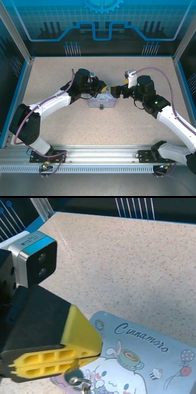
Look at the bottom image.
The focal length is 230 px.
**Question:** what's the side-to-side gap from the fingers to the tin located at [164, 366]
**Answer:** Right: 0.068 metres.

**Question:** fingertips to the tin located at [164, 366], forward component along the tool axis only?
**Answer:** 0.148 metres.

